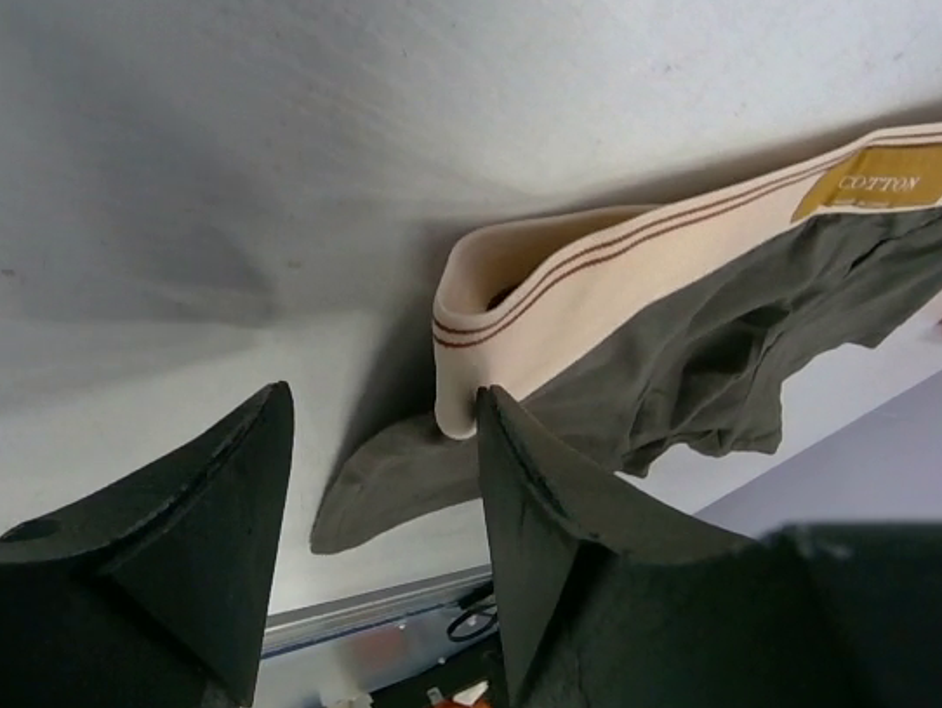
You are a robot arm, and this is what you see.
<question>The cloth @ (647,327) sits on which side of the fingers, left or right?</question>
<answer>right</answer>
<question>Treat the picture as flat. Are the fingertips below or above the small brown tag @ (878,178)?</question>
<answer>Below</answer>
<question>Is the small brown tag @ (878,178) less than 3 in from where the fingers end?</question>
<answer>No</answer>
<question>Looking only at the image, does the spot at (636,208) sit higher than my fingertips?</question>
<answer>Yes</answer>
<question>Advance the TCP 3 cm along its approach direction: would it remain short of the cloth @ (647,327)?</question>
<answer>Yes</answer>
